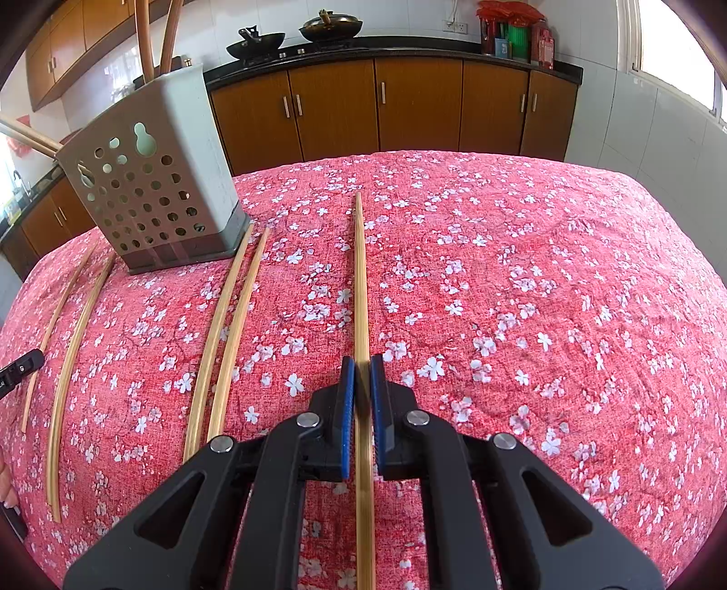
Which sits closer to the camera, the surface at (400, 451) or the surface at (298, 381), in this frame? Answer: surface at (400, 451)
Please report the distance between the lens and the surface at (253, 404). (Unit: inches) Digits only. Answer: 4.8
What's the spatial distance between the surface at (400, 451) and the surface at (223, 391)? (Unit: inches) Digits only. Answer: 3.8
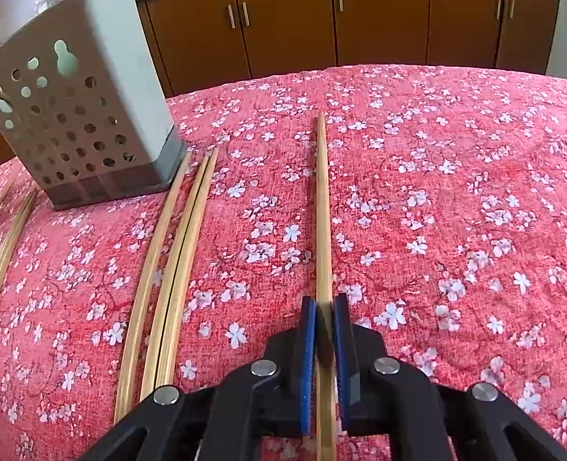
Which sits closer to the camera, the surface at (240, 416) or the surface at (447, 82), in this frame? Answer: surface at (240, 416)
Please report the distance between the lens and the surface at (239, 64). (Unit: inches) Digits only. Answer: 49.1
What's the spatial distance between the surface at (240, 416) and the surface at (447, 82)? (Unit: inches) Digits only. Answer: 12.6
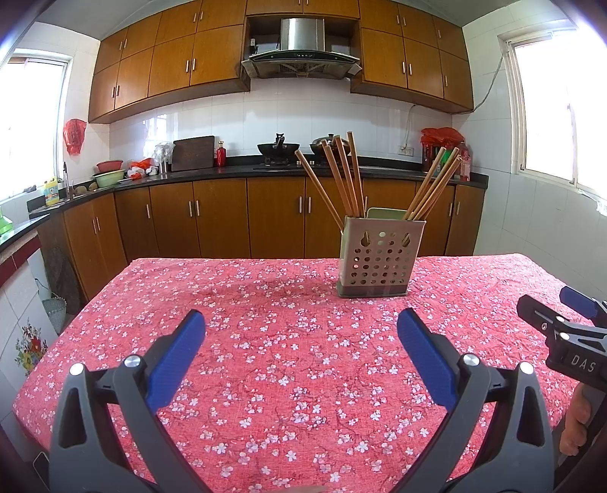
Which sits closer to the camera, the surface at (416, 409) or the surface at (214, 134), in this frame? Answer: surface at (416, 409)
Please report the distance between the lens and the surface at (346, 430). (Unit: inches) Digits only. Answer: 6.8
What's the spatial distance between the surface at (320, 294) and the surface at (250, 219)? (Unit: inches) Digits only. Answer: 49.1
